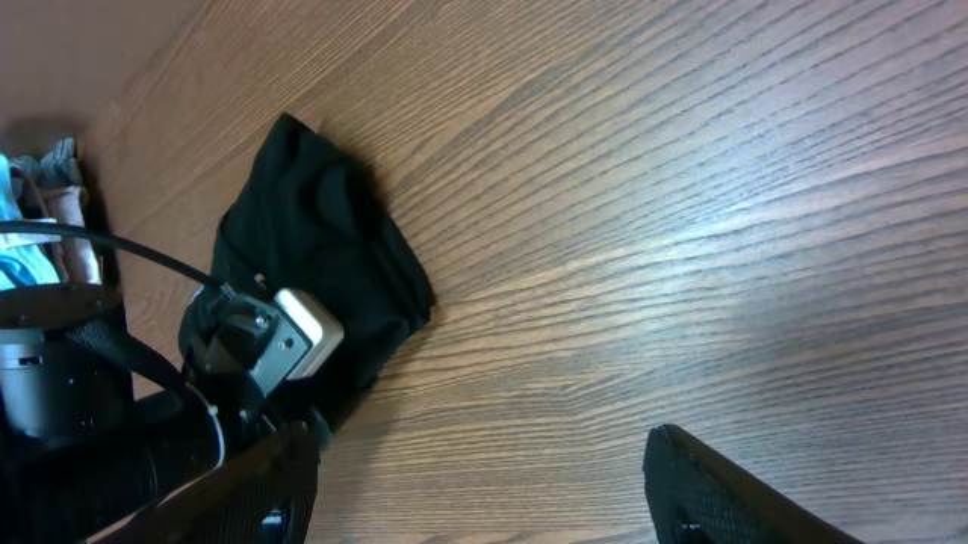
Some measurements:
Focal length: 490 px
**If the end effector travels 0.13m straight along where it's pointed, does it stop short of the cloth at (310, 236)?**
yes

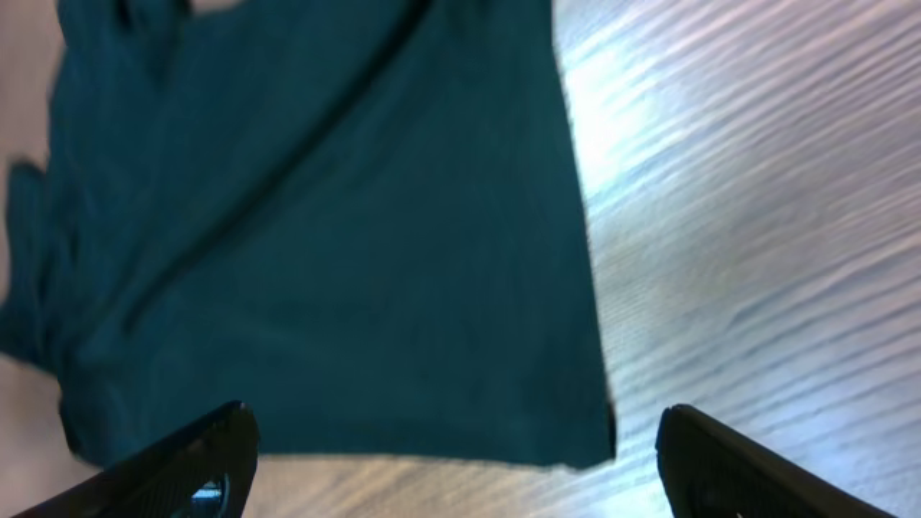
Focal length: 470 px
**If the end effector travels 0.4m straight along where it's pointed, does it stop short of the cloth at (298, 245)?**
no

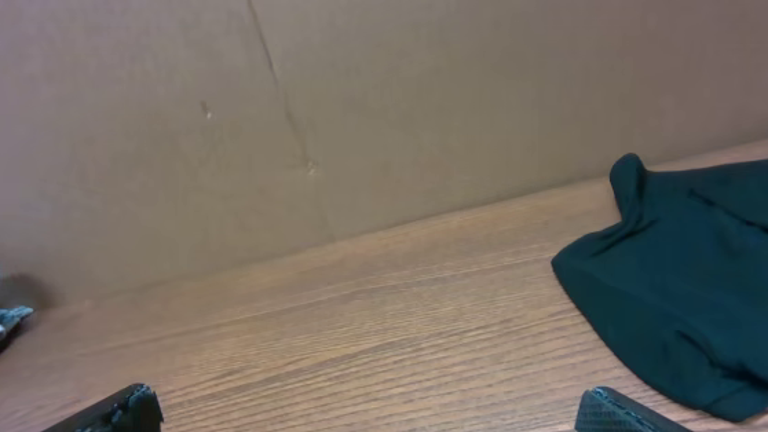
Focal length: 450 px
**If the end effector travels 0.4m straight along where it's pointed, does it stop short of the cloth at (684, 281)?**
no

